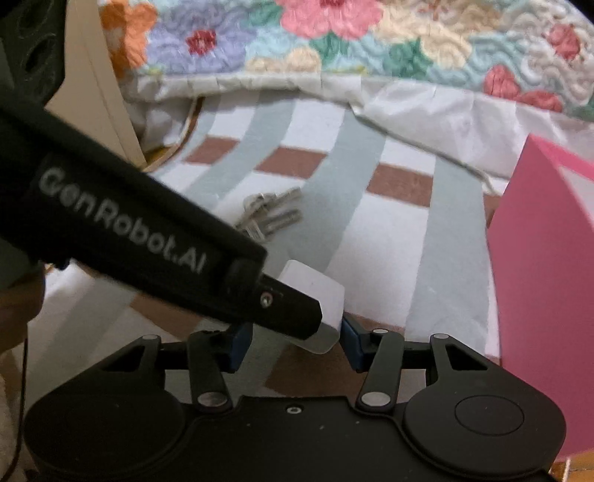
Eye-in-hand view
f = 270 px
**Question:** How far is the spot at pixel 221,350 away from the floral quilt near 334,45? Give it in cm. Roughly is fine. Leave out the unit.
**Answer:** 37

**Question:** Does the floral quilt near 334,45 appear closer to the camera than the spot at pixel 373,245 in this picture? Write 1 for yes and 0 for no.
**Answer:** 0

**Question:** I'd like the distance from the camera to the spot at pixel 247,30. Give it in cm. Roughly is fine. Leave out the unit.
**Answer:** 29

